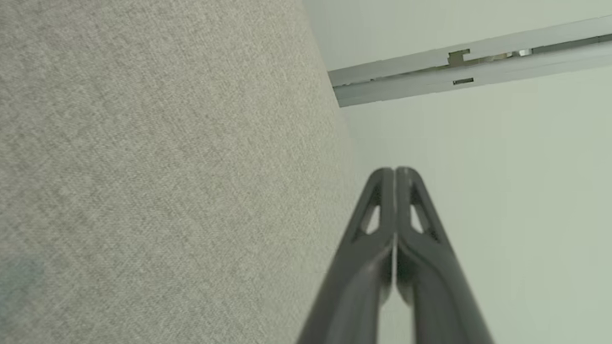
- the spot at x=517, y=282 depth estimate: 35 inches
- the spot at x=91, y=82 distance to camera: 7 inches
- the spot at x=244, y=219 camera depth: 10 inches
